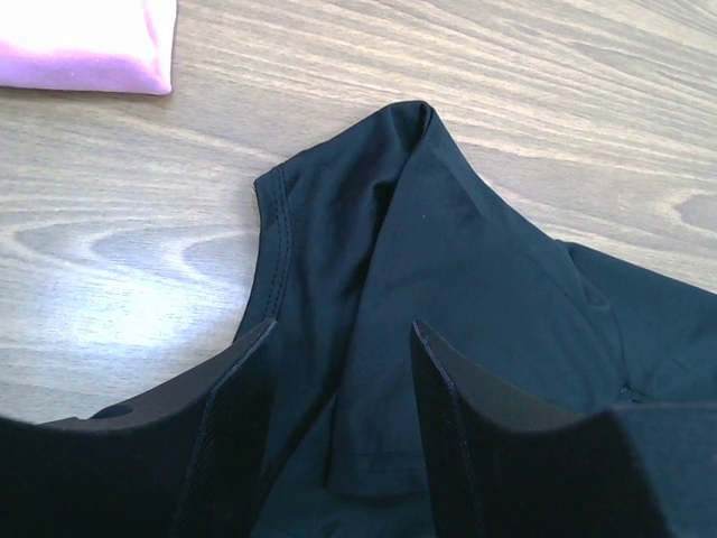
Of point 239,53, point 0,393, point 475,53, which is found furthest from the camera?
point 475,53

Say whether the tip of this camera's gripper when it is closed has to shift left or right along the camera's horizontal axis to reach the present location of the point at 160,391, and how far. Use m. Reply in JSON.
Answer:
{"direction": "left", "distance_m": 0.034}

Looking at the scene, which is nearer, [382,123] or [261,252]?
[261,252]

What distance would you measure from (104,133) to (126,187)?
0.026 metres

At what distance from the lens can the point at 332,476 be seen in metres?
0.195

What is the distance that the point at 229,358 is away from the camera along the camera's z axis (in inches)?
4.21

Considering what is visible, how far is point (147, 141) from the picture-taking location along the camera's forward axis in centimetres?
19.4

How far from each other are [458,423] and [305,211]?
150 mm

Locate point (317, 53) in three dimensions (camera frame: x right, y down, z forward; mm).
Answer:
(-23, -114, 225)

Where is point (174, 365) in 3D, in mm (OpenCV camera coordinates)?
(-79, 39, 184)

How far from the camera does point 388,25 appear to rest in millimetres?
240

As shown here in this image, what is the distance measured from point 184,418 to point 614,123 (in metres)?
0.310

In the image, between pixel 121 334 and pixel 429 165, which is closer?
pixel 121 334

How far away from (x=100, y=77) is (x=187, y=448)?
0.169 metres

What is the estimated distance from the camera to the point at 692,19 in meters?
0.321

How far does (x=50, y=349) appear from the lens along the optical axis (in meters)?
0.172

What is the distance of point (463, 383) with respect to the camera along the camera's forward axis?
0.089 metres

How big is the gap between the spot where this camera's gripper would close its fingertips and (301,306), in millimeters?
58

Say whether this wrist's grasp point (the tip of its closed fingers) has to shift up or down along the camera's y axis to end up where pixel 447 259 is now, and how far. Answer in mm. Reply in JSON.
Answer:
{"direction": "up", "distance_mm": 26}

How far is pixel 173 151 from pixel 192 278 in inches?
2.29

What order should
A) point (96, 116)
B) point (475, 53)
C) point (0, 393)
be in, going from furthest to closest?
point (475, 53) > point (96, 116) > point (0, 393)

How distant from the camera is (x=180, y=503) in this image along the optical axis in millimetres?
68

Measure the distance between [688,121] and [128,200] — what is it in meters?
0.357

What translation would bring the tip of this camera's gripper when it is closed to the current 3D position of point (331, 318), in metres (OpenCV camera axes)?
(-0.008, 0.002, 0.055)

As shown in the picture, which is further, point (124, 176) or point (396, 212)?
point (396, 212)

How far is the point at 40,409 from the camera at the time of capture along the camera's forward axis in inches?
6.61

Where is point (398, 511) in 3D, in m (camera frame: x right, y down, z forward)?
(0.017, 0.111, 0.204)
